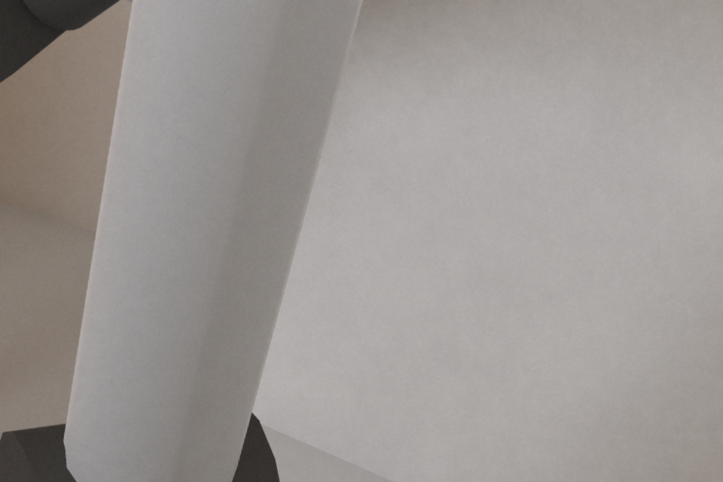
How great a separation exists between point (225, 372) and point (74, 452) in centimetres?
6.6

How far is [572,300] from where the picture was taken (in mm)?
675

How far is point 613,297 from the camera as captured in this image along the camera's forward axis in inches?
26.03

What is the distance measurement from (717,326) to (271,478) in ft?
0.778

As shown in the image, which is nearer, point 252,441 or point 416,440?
point 252,441

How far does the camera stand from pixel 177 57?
35.4cm

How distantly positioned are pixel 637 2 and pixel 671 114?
1.92 inches

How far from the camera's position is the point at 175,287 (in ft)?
1.295

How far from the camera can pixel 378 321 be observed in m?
0.752

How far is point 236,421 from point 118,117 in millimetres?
106

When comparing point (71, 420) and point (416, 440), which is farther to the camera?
point (416, 440)

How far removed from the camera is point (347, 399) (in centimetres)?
77.7

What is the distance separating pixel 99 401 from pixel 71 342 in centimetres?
289.2

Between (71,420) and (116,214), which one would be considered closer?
(116,214)

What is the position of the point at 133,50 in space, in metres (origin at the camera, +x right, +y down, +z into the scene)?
(-0.056, -0.047, 0.367)

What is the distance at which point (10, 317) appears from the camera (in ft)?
11.079

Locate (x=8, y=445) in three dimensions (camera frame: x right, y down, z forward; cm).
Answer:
(-11.5, 6.6, 48.3)

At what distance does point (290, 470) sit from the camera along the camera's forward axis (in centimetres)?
77.3

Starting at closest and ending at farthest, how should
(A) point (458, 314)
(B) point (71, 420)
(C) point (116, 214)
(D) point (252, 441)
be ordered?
(C) point (116, 214) → (B) point (71, 420) → (D) point (252, 441) → (A) point (458, 314)

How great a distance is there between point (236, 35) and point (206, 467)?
0.155 m

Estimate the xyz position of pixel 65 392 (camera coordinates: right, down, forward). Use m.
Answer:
(-0.601, 0.307, 3.018)

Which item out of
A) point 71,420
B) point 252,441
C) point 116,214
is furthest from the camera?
point 252,441

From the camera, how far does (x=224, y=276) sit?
1.291ft
